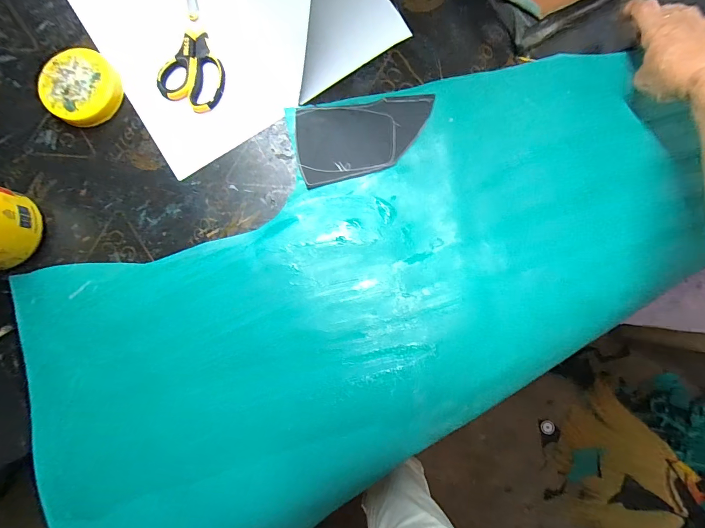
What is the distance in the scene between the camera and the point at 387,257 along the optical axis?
1.327ft

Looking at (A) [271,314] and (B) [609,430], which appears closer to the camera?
(A) [271,314]

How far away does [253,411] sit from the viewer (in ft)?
1.289

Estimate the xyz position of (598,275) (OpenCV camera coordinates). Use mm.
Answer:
(278, 13, 388)

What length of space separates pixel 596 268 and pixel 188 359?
1.610 ft

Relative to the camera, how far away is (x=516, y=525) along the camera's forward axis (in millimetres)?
1051

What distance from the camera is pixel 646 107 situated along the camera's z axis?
40.3cm

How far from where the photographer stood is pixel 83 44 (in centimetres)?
41.5

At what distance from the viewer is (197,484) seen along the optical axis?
39.6 cm

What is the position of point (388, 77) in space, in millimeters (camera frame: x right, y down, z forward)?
(45, -231, 426)

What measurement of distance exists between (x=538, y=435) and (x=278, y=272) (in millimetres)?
1105

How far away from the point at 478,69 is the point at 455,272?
0.849 ft

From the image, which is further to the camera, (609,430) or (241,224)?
(609,430)

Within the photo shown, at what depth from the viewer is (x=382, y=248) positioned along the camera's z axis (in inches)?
15.94

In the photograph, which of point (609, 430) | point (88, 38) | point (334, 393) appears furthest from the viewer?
point (609, 430)

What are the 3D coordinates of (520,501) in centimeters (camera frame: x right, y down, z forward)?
(52.2, 73.8, 106.6)

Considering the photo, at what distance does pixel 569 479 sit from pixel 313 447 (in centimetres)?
108.0

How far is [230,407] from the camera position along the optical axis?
40.3 cm

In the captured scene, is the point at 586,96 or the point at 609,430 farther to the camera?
the point at 609,430

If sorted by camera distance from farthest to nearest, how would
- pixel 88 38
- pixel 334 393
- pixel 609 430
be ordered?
pixel 609 430 > pixel 88 38 > pixel 334 393

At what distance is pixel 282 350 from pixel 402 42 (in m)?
0.406

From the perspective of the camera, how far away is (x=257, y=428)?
387 mm
